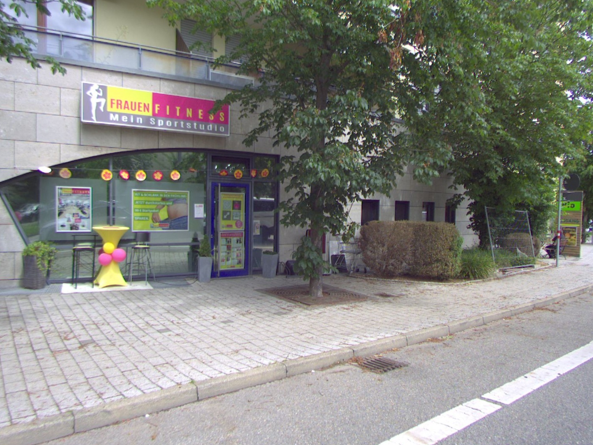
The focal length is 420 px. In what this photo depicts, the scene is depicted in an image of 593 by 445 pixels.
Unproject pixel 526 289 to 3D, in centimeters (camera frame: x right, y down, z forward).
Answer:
(576, 150, 956)

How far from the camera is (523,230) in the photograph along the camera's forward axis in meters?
16.2

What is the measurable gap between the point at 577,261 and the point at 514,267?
5.64 meters

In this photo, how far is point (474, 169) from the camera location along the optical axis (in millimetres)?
12670

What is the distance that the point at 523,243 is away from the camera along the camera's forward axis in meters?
16.0

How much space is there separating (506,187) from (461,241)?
3.91 meters

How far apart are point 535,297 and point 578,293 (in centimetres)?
179

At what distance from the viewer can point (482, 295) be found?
28.2 ft

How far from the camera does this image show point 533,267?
43.2ft

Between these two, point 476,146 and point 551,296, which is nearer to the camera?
point 551,296

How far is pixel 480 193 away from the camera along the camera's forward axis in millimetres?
11928

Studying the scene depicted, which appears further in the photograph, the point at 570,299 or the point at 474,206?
the point at 474,206

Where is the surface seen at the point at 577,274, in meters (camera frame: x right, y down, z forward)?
(8.88, 1.48, 12.17)

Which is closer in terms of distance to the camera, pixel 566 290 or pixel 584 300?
pixel 584 300

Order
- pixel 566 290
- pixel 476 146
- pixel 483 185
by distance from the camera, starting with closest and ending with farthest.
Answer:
pixel 566 290
pixel 476 146
pixel 483 185

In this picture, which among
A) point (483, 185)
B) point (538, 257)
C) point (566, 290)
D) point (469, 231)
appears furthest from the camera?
point (538, 257)

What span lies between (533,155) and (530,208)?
4.64 metres

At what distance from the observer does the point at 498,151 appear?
38.3 ft

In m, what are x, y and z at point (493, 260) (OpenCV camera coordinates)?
(6.09, 1.04, 11.70)

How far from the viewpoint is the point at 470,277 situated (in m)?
11.1

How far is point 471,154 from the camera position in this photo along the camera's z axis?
12.8 m

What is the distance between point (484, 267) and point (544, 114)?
5.27 m

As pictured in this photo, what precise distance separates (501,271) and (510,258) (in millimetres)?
1311
